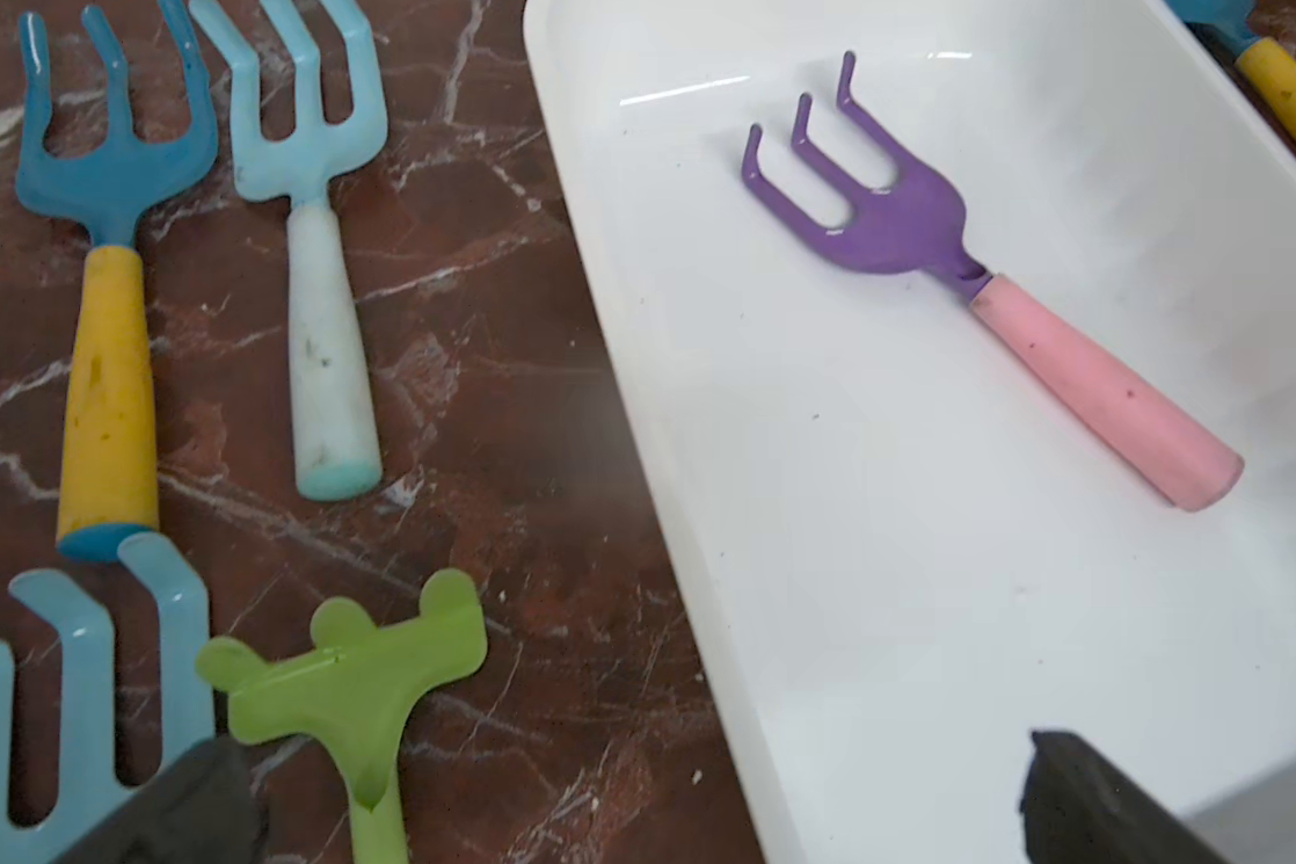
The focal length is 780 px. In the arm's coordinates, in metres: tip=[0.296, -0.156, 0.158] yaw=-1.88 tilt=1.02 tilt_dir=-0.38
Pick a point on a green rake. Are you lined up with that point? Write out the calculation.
Green rake: at (357, 689)
Going straight down, the gripper lands at: (580, 810)
Gap right in the picture: about -0.064 m
Gap up in the picture: about 0.028 m
Picture right, in the arm's axes = (cos(yaw), sin(yaw)) = (cos(-1.88), sin(-1.88)) = (-0.304, -0.953)
Picture up, in the arm's axes = (-sin(yaw), cos(yaw)) = (0.953, -0.304)
Move = gap right * picture right + gap up * picture up = -0.064 * (-0.304, -0.953) + 0.028 * (0.953, -0.304) = (0.046, 0.052) m
Goal = tip + move = (0.296, -0.156) + (0.046, 0.052) = (0.342, -0.104) m
Length of the move = sqrt(0.046^2 + 0.052^2) = 0.069 m
Lined up (within 0.02 m)? 0.069 >= 0.02, so no
